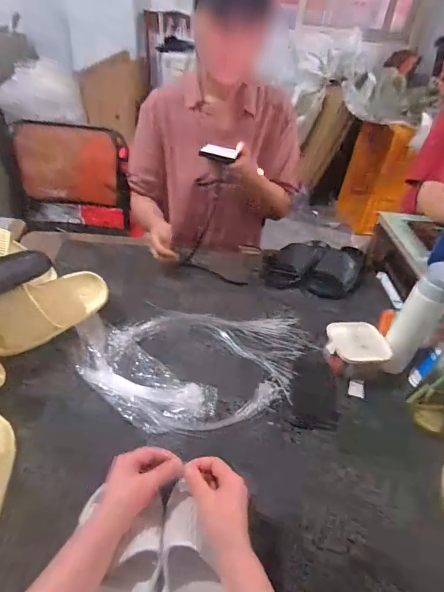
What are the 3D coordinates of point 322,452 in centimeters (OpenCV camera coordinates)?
(16.6, 26.4, 60.8)

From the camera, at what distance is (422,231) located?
3.673 feet

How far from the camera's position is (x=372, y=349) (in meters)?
0.752

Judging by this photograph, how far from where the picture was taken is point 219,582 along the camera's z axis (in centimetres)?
40.0

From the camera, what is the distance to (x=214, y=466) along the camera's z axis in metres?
0.474

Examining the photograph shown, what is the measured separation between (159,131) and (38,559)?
998 millimetres

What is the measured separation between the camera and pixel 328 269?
1.041m

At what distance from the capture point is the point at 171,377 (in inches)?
27.70

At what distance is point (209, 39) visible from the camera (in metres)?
0.947

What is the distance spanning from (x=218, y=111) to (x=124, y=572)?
1.015 metres

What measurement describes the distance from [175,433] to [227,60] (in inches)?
32.03

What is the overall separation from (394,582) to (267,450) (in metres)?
0.245

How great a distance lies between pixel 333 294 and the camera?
1.050m

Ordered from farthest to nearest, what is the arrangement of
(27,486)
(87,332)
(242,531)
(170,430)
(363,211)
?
(363,211), (87,332), (170,430), (27,486), (242,531)

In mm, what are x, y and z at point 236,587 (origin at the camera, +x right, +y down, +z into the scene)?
(18, 340, 393)

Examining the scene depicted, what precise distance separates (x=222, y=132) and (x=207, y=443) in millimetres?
821

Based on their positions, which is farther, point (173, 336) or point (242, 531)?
point (173, 336)

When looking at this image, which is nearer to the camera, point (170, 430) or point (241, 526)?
point (241, 526)

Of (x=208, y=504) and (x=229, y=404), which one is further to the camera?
(x=229, y=404)

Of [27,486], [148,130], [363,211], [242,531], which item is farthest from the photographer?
[363,211]

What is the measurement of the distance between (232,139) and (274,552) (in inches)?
39.08

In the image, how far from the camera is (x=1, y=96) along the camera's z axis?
2279 mm

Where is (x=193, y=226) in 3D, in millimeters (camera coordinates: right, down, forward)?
(-84, -181, 1152)
